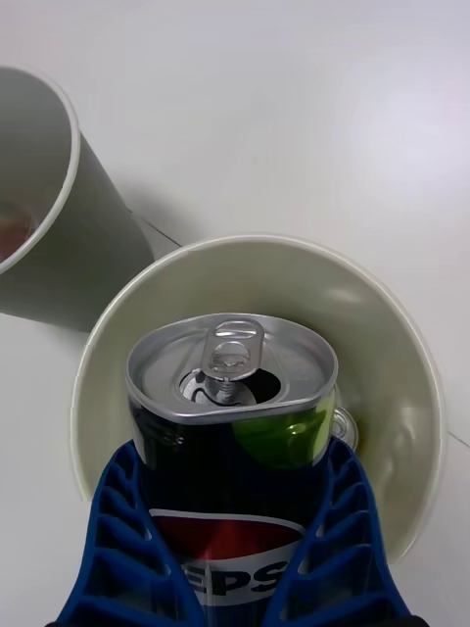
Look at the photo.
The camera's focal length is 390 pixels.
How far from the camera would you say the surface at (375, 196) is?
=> Looks like 47.0 centimetres.
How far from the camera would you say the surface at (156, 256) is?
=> Looks like 50.3 centimetres.
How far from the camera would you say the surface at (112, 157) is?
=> Looks like 55.0 centimetres.
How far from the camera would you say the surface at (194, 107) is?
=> Looks like 55.0 centimetres.
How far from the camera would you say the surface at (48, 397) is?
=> Looks like 47.2 centimetres.
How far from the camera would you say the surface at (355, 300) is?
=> Looks like 25.3 centimetres.
